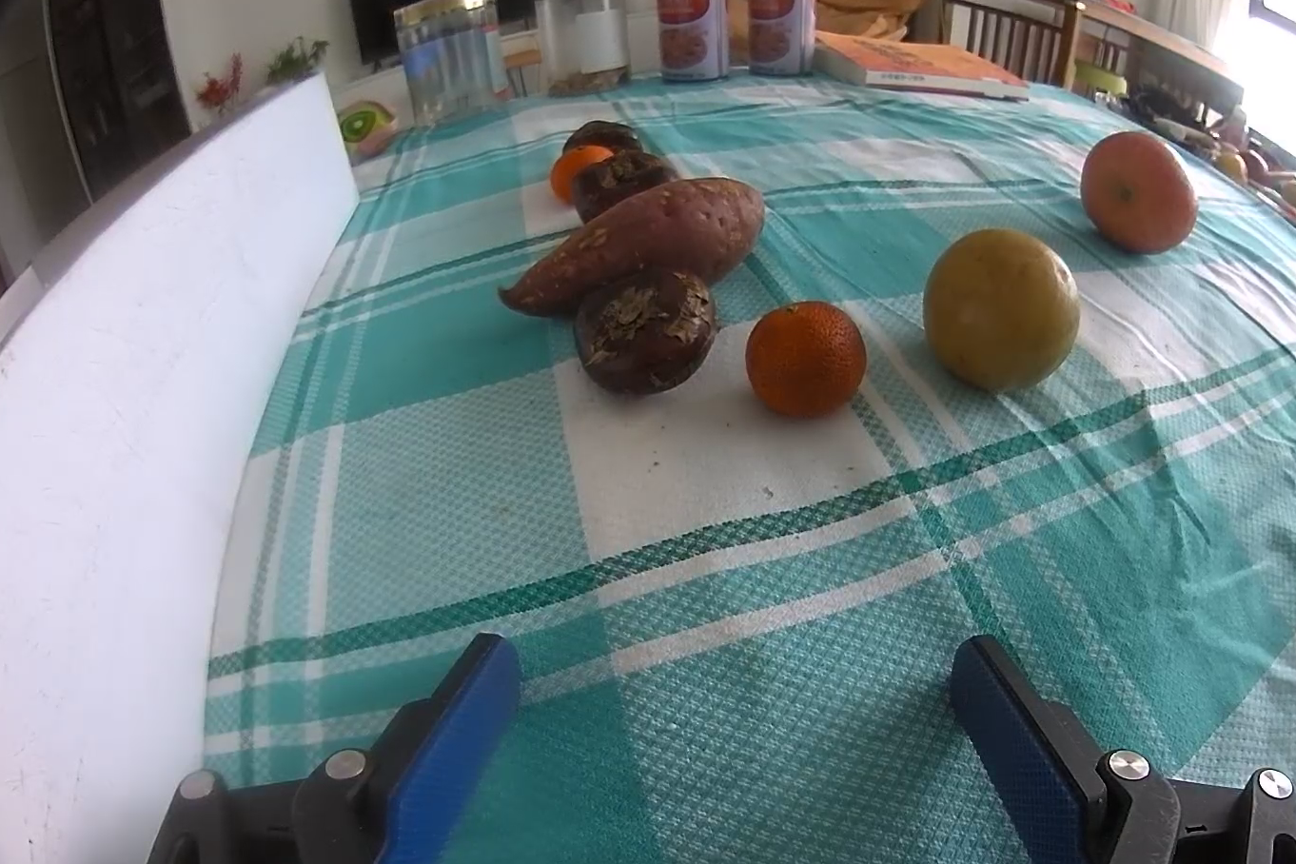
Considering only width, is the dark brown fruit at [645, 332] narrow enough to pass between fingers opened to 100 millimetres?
yep
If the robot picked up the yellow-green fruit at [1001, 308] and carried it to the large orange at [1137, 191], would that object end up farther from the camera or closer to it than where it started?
farther
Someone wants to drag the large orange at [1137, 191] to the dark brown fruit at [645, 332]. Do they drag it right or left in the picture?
left
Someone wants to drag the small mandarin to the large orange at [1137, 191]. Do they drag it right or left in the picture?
right
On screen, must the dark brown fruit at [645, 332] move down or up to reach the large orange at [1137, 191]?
up
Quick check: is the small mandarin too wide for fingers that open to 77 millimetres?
nope
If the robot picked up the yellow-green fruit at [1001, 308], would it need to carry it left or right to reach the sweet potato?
left
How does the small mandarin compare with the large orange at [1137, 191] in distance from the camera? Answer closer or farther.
closer
